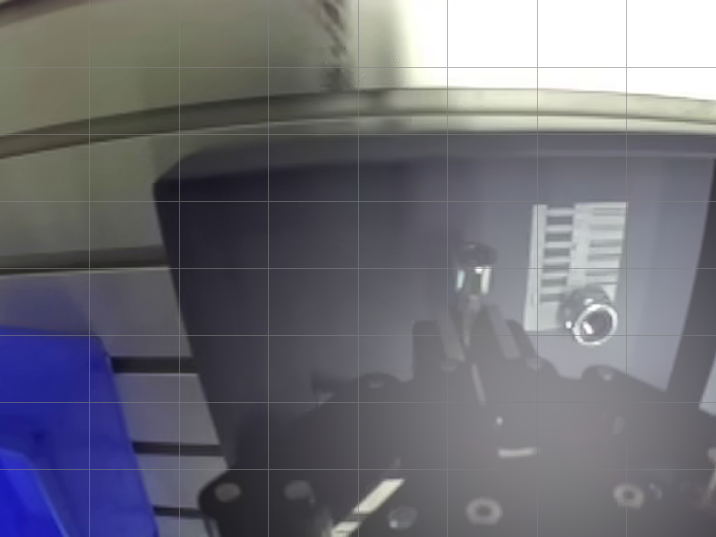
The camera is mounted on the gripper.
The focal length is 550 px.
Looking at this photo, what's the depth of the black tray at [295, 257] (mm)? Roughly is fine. approx. 187 millimeters
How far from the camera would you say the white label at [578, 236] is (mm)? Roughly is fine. approx. 181 millimeters
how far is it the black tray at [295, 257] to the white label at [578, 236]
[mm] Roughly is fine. approx. 99 millimeters
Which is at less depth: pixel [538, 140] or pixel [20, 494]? pixel [538, 140]
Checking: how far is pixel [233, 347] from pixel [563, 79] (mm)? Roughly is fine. approx. 147 millimeters
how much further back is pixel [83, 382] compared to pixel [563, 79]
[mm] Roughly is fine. approx. 28 millimeters
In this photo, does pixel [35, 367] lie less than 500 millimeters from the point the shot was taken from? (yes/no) yes
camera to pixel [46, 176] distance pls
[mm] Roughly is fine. approx. 180 millimeters
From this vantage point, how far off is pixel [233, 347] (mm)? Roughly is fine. approx. 194 millimeters
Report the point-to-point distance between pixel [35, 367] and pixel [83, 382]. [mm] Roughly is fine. approx. 23 millimeters
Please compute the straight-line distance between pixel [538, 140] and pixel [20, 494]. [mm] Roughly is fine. approx. 324 millimeters
